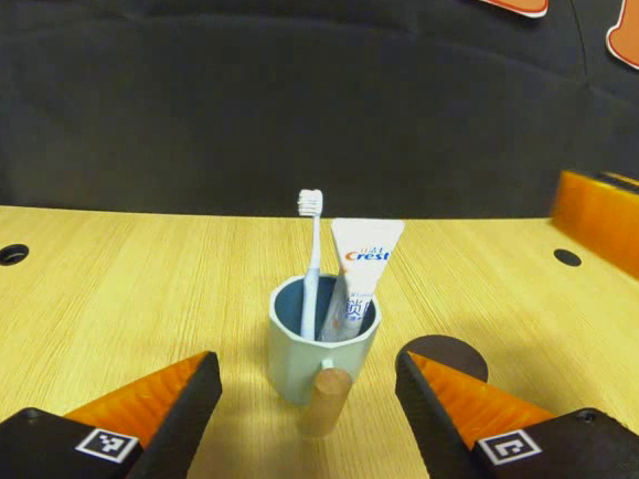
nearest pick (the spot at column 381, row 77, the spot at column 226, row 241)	spot at column 381, row 77
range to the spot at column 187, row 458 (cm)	9.4
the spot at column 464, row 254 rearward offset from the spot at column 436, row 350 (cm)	18.0
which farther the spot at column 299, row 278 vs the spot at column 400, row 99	spot at column 400, row 99
